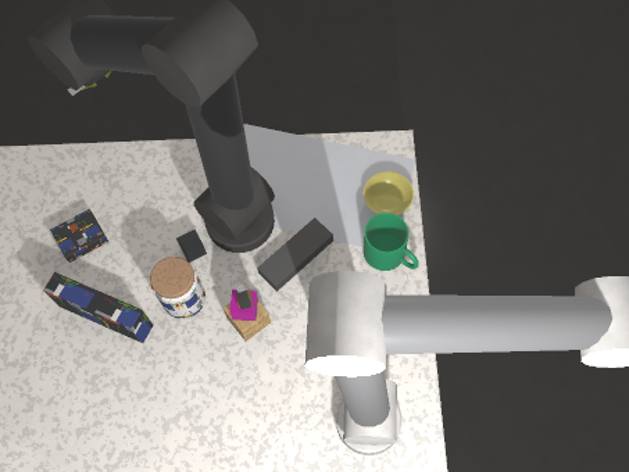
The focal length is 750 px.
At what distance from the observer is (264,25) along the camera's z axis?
2.676m

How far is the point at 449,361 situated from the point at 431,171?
0.626m

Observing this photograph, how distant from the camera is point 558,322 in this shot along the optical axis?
0.875 m

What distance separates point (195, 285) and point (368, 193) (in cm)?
39.3

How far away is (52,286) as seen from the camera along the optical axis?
135.2cm

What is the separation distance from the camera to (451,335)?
83.0cm

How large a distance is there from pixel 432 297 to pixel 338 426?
0.517m

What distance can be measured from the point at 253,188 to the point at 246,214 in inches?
1.97

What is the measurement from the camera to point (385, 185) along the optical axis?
4.951 feet

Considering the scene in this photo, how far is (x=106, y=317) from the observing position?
4.347 ft

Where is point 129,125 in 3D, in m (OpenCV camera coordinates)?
(-0.606, -0.362, 2.517)

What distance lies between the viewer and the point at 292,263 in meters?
1.419

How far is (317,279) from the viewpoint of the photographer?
2.692 ft

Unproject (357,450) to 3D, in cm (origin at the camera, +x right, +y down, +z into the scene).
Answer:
(7.3, 36.3, 126.9)
